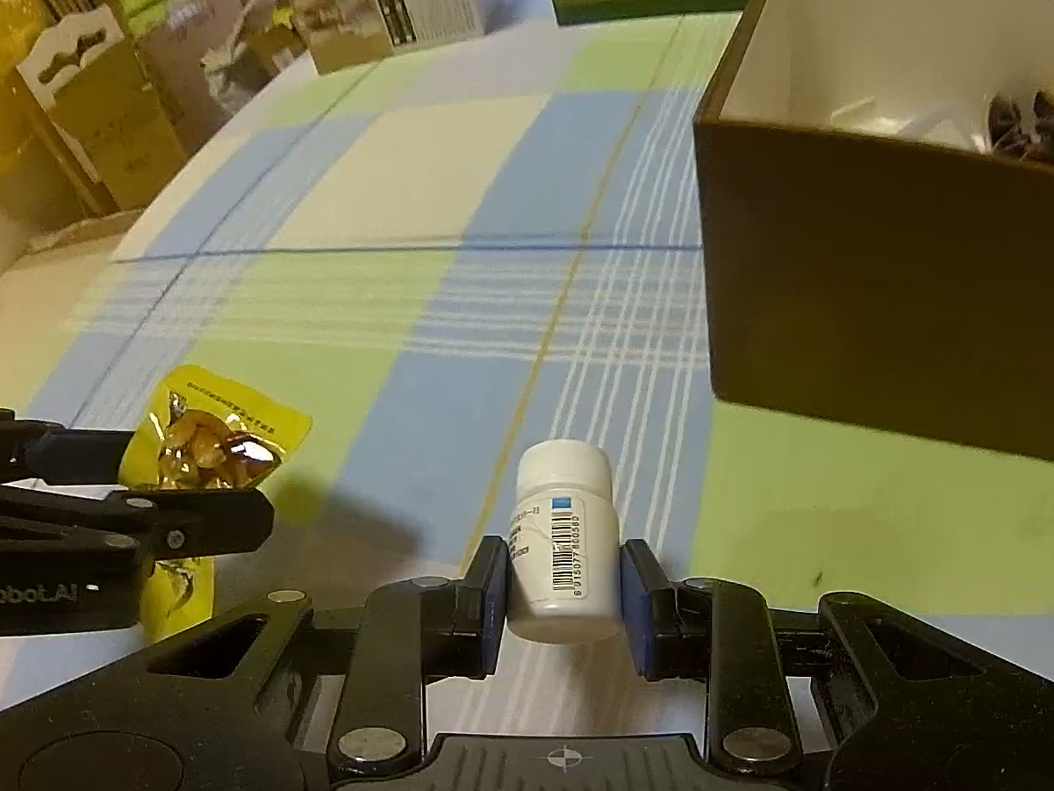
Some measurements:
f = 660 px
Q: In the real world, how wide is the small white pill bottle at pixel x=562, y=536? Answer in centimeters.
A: 2.3
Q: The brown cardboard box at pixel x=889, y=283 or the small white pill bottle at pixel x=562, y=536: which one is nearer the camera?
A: small white pill bottle
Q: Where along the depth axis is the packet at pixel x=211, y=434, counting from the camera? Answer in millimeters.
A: 188
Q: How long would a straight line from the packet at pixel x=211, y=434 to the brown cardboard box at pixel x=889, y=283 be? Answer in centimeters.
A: 21.3
